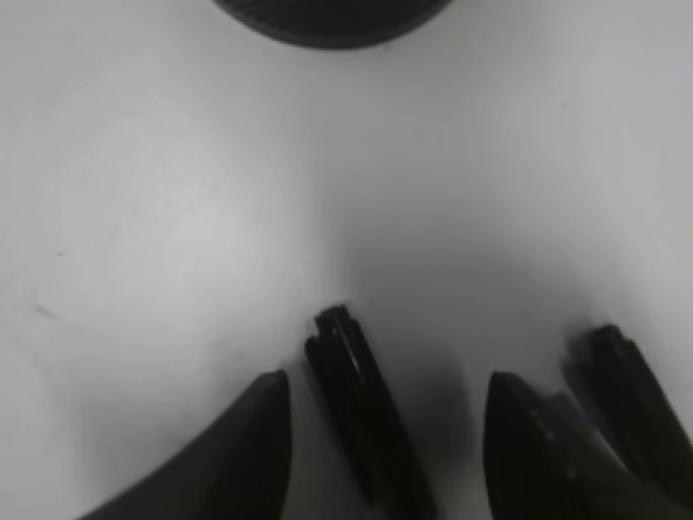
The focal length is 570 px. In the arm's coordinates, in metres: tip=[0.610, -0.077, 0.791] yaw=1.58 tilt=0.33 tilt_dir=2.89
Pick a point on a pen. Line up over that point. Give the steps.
Pen: pixel (371, 445)
Spot straight below the gripper: (382, 412)
Gap right in the picture ~ -0.002 m
Gap up in the picture ~ -0.007 m
Picture right, in the arm's axes = (cos(yaw), sin(yaw)) = (cos(1.58), sin(1.58)) = (-0.009, 1.000)
Picture up, in the arm's axes = (-sin(yaw), cos(yaw)) = (-1.000, -0.009)
Move = gap right * picture right + gap up * picture up = -0.002 * (-0.009, 1.000) + (-0.007) * (-1.000, -0.009) = (0.007, -0.002) m
Goal = tip + move = (0.610, -0.077) + (0.007, -0.002) = (0.617, -0.079) m
Length of the move = sqrt(0.007**2 + (-0.002)**2) = 0.007 m
Lined up before the move (within 0.02 m)? 0.007 < 0.02, so yes
